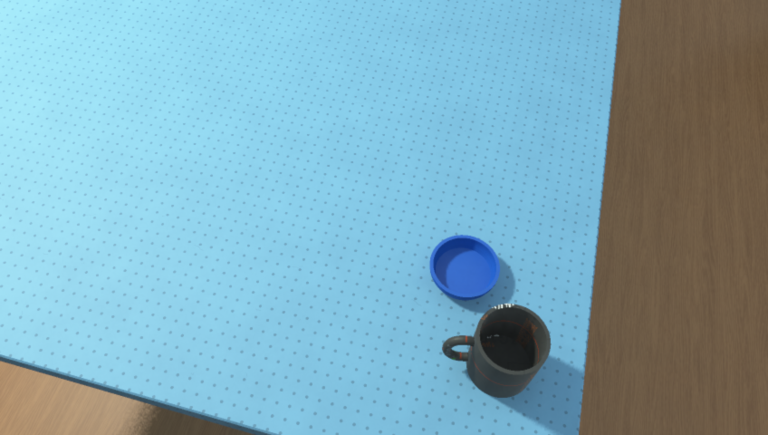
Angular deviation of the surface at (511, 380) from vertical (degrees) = 0
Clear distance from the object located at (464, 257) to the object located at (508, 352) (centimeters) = 4
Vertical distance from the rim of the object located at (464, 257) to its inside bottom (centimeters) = 2
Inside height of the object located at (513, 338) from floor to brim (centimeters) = 8
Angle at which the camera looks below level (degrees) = 58
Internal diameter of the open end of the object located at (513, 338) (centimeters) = 7
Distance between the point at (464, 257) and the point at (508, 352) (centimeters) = 13
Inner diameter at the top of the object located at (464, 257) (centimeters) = 7
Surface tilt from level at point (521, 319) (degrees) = 90
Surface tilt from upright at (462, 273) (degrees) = 90
